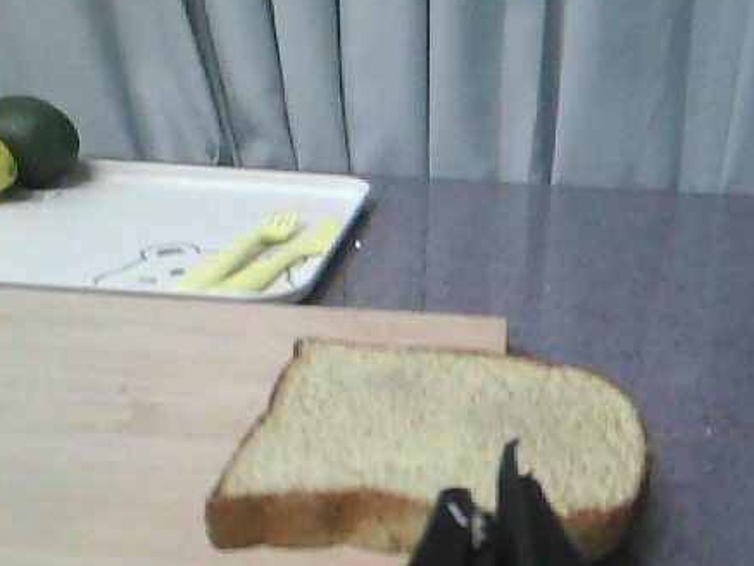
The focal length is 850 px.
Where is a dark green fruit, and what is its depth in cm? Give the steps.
Location: (35, 130)
Endpoints: (11, 151), (62, 113)
Span in the image = √((62 − 11)² + (151 − 113)²) = 64 px
Actual span ≈ 5.0 cm
Depth = focal length × actual span ÷ span in the image = 850 × 5.0 ÷ 64 = 66.4 cm
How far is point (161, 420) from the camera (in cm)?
33.6
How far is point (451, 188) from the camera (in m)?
0.751
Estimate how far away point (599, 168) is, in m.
0.768
